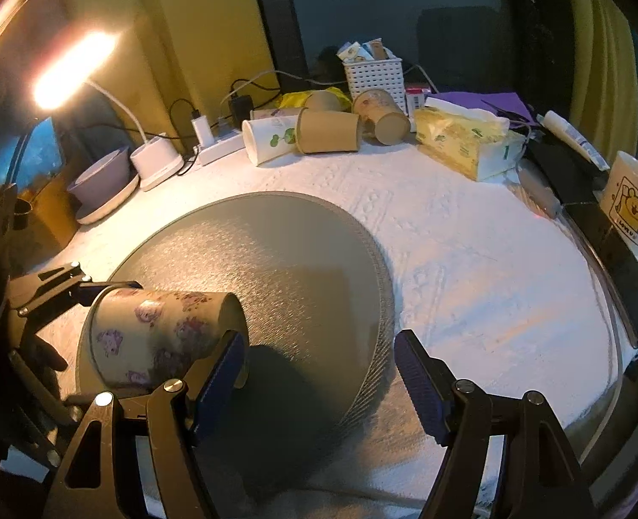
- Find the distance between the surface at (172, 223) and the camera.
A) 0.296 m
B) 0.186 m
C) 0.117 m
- A) 0.296 m
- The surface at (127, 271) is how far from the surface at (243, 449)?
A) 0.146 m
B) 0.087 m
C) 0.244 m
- C) 0.244 m
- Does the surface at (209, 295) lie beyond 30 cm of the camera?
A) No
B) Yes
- A) No
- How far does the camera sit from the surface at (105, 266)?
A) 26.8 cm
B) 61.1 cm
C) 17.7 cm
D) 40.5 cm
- A) 26.8 cm
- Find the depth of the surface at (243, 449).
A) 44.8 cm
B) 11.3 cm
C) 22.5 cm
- B) 11.3 cm
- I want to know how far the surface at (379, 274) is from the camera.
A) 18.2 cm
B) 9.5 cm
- A) 18.2 cm
